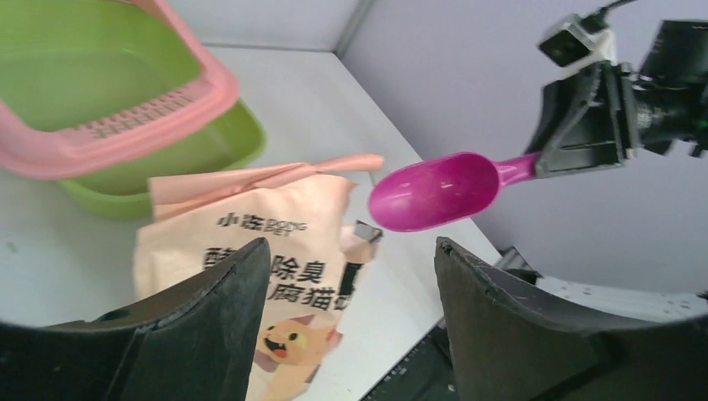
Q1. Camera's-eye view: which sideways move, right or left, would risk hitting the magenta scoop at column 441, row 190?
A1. right

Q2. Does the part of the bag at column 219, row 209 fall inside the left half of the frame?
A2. yes

